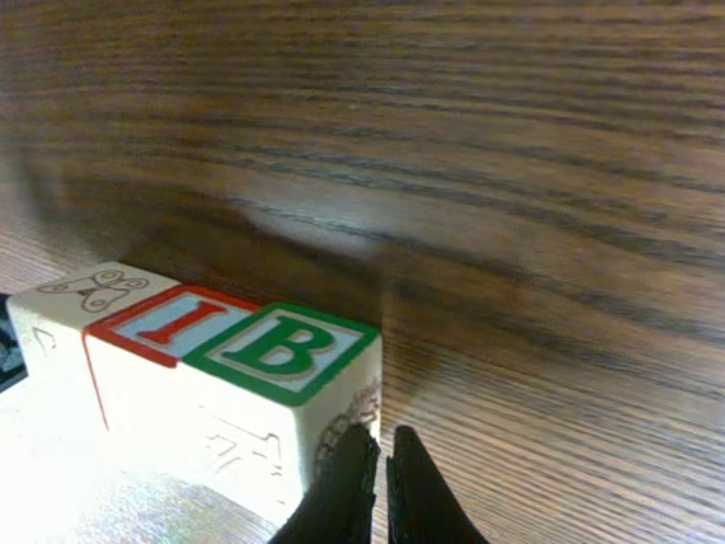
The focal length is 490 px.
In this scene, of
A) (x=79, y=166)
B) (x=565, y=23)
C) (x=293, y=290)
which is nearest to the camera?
(x=565, y=23)

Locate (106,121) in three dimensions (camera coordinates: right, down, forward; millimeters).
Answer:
(-66, -39, 128)

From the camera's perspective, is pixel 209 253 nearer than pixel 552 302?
No

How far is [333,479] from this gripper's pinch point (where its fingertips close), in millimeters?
26

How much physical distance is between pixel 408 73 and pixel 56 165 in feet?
0.383

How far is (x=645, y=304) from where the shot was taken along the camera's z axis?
0.076 metres

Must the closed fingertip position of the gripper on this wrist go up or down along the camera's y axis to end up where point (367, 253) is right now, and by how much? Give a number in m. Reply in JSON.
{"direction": "up", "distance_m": 0.038}

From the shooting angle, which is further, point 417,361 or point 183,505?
point 183,505

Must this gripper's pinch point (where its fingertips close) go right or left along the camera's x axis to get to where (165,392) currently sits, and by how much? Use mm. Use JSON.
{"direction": "left", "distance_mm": 41}

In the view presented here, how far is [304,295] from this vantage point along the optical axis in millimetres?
113

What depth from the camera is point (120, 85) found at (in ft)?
0.397

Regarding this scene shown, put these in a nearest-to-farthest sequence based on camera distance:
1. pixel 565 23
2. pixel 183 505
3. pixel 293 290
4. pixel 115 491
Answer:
pixel 565 23 → pixel 293 290 → pixel 183 505 → pixel 115 491

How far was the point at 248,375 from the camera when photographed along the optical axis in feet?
0.293

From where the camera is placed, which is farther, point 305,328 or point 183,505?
point 183,505

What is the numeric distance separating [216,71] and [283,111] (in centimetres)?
1.9

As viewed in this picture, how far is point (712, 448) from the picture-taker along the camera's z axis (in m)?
0.078

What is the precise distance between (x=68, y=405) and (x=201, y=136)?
7.4cm

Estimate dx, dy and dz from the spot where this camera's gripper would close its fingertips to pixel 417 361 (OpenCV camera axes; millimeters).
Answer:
(9, -16, 9)

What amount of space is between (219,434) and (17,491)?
10.33 inches

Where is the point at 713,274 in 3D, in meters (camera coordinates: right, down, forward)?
(0.052, 0.000, 0.070)

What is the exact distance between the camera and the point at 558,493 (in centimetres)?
9.7

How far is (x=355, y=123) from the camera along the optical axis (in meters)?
0.092

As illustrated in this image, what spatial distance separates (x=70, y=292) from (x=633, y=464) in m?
0.130

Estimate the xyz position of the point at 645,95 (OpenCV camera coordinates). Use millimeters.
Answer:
(40, -25, 67)

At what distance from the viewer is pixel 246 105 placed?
0.103 metres

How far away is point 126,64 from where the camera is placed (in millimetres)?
117

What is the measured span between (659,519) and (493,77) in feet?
0.275
